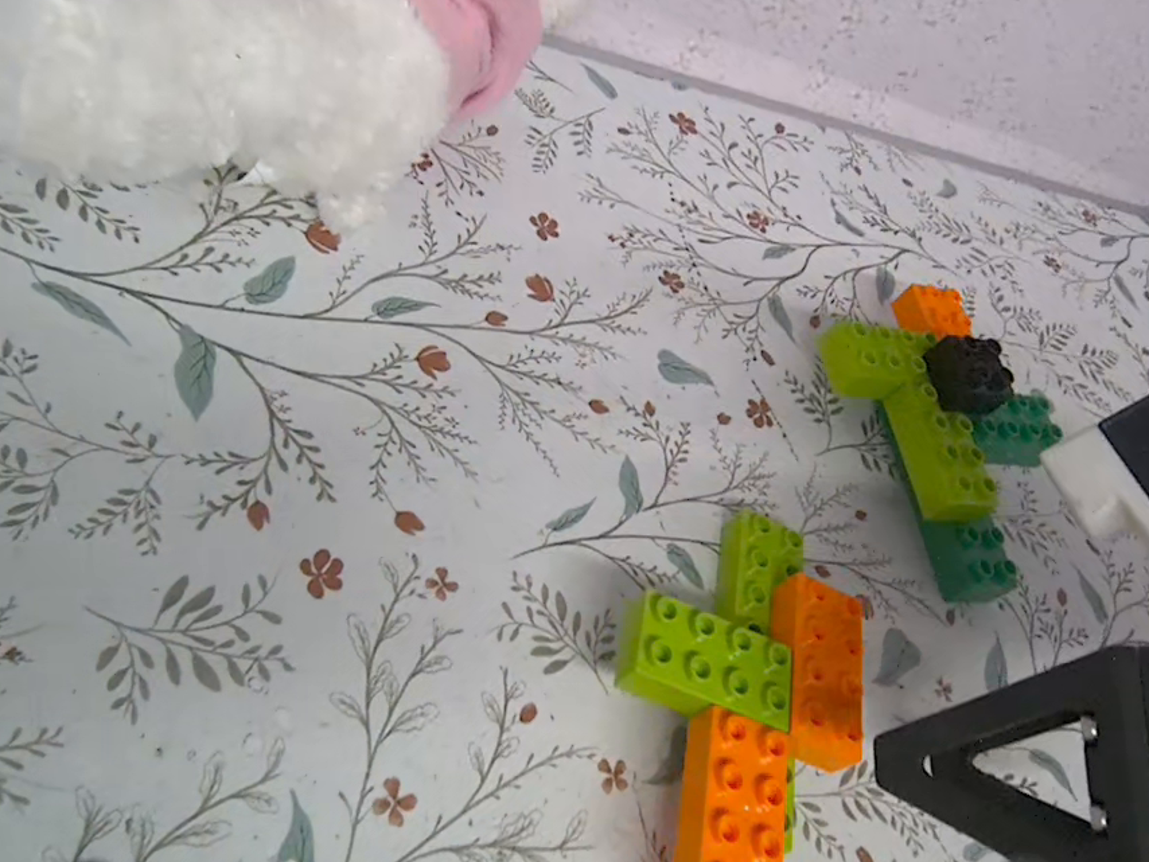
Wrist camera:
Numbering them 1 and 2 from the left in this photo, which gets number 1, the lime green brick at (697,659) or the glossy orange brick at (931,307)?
the lime green brick
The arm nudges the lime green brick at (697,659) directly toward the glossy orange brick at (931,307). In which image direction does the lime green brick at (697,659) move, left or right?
right
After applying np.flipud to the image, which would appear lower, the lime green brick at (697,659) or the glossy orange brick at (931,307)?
the glossy orange brick
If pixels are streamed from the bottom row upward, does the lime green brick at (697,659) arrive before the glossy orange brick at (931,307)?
yes
